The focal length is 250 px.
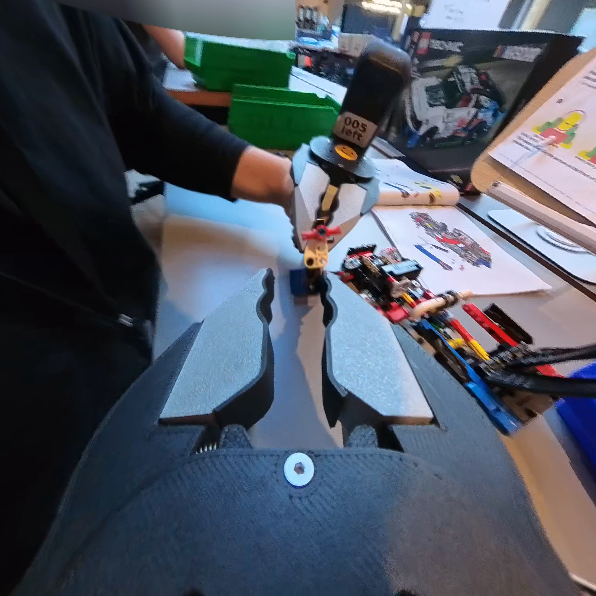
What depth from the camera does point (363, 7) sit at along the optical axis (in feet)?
13.89

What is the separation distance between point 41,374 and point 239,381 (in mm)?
142

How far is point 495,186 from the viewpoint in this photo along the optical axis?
0.43m

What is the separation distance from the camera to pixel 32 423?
132mm

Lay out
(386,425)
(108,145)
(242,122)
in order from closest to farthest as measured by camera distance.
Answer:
(386,425)
(108,145)
(242,122)

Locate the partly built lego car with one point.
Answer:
[418, 299]

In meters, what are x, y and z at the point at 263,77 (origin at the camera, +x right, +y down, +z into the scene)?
(-0.103, -0.655, 0.743)

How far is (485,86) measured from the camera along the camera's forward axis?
503mm

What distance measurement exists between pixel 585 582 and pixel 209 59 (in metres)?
1.04

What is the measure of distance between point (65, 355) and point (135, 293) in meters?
0.10

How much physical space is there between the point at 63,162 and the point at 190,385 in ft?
0.66

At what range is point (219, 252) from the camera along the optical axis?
1.162ft

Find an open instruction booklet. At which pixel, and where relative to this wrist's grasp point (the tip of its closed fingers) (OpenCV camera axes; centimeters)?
[467, 257], offset (27.5, -5.2, 25.1)

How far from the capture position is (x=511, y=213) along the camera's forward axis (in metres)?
0.53

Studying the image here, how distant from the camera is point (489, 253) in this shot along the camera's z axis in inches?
16.44

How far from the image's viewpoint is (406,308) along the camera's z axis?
0.29 m

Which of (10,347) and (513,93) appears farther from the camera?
(513,93)

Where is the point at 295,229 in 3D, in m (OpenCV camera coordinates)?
(-0.002, -0.056, 0.206)

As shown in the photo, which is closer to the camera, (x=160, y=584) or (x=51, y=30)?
(x=160, y=584)
